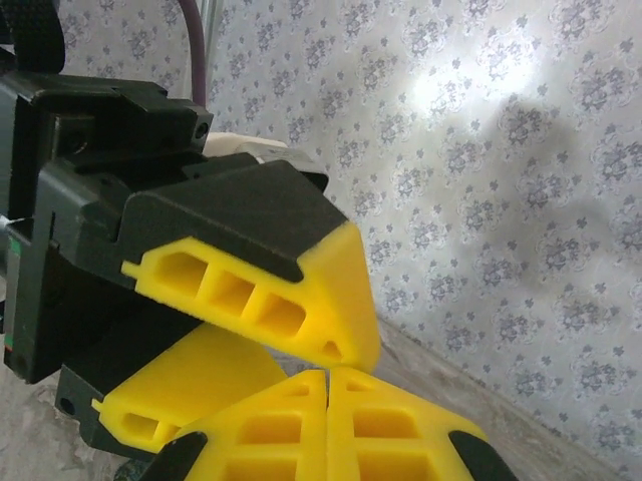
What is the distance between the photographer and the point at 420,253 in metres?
0.583

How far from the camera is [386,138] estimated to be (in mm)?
579

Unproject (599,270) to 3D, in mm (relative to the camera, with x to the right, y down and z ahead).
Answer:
(329, 36, 461)

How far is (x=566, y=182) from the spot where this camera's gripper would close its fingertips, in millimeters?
477

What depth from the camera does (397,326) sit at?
63.4 cm

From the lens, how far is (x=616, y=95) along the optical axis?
1.368 ft

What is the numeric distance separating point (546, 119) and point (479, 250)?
17.9 centimetres

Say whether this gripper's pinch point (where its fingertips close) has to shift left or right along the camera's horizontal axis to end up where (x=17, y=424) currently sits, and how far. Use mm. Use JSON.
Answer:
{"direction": "left", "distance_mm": 286}

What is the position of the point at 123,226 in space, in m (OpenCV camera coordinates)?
(-0.039, -0.003, 0.076)

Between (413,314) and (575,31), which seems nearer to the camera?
(575,31)

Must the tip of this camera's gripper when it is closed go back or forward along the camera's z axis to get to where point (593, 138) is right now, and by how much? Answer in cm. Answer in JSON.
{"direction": "forward", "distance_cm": 34.3}

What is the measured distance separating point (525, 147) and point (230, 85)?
53.8 cm

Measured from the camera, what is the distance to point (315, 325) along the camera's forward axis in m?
0.079

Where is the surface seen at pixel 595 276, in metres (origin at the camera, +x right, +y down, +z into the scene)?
(0.326, 0.043, 0.464)

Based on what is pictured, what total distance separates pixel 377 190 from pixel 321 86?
0.634 feet

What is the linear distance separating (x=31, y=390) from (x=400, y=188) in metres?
0.506

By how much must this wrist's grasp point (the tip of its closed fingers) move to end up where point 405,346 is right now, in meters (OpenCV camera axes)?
(0.122, 0.122, 0.486)

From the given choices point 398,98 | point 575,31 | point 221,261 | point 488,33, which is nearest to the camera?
point 221,261

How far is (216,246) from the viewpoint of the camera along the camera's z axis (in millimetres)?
74

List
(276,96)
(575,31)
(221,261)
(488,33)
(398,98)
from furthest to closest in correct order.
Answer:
(276,96), (398,98), (488,33), (575,31), (221,261)

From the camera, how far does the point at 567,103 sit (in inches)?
17.44

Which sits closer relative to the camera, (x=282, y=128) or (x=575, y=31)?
(x=575, y=31)

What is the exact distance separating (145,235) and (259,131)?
68.6cm

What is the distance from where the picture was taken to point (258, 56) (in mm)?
693

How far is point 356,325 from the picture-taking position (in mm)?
84

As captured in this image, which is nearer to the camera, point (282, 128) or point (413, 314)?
point (413, 314)

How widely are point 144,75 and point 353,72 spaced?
38.4 centimetres
